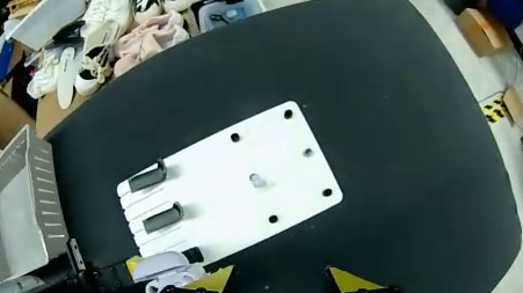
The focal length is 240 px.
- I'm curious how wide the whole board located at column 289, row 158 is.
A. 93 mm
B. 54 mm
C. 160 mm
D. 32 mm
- C
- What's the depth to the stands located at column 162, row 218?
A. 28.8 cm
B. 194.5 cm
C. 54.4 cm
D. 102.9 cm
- A
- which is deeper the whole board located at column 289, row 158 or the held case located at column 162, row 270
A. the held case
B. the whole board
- B
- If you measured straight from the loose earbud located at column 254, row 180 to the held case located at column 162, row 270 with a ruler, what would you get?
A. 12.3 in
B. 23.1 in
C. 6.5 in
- C
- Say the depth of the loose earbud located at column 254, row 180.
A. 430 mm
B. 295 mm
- B
